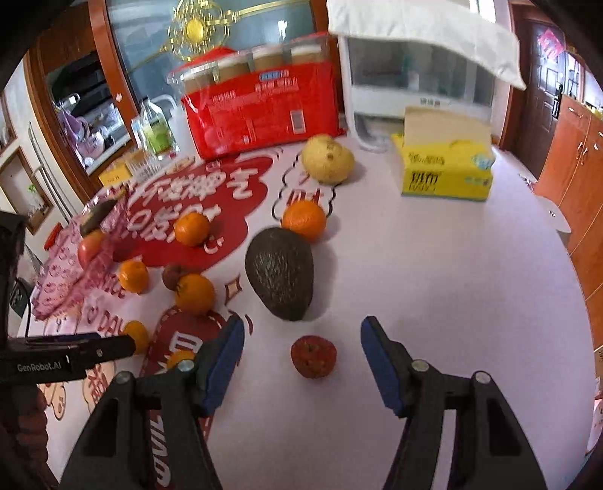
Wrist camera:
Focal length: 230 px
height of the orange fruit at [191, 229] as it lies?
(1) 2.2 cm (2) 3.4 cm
(2) 3.4 cm
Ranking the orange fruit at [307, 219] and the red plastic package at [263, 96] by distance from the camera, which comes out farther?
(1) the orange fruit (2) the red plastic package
(2) the red plastic package
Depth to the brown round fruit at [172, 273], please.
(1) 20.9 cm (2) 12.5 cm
(1) 20.9 cm
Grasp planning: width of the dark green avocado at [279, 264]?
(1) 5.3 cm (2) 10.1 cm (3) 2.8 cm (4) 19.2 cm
(1) 5.3 cm
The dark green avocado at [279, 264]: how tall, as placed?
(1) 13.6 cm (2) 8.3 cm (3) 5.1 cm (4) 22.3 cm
(3) 5.1 cm
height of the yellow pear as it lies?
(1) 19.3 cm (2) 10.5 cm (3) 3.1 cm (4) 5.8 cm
(4) 5.8 cm
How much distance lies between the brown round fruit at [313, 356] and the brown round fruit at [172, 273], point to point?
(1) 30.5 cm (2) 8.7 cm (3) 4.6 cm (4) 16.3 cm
(4) 16.3 cm
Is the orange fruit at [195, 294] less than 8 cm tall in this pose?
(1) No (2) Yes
(2) Yes
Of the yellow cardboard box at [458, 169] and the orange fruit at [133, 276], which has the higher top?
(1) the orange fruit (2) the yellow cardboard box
(2) the yellow cardboard box
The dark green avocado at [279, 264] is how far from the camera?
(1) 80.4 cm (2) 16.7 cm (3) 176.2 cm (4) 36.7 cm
(2) 16.7 cm
